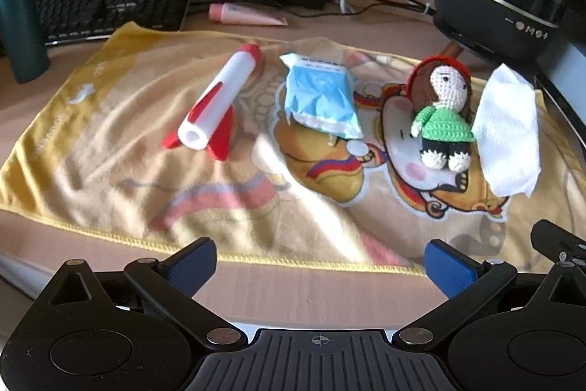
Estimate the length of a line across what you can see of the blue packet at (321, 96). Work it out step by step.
Real size ~ 6.2 cm
Edges: (285, 99), (353, 94)
Size in the image = sqrt((353 - 285)**2 + (99 - 94)**2) = 68 px
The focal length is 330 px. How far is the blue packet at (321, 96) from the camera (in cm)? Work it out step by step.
Depth = focal length * real size / size in the image = 330 * 6.2 / 68 = 30.1 cm
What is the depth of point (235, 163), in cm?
26.9
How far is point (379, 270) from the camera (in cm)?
21.8
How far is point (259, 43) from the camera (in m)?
0.42
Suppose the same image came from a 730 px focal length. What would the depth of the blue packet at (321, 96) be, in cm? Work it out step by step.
Depth = focal length * real size / size in the image = 730 * 6.2 / 68 = 66.6 cm
